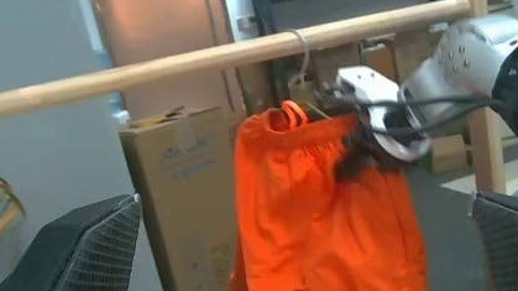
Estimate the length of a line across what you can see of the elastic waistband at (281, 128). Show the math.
Physical size ≈ 11.1 cm
Endpoints: (241, 125), (347, 134)
Size in pixels = √((347 - 241)² + (134 - 125)²) = 106 px
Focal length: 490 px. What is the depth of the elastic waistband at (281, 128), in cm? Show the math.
Distance from the camera = focal length · physical size / size in pixels = 490 · 11.1 / 106 = 51.3 cm
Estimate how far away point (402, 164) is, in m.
0.47
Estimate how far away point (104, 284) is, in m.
0.08
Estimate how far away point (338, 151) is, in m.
0.50
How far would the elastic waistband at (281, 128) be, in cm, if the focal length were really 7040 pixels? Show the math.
Distance from the camera = focal length · physical size / size in pixels = 7040 · 11.1 / 106 = 737.2 cm
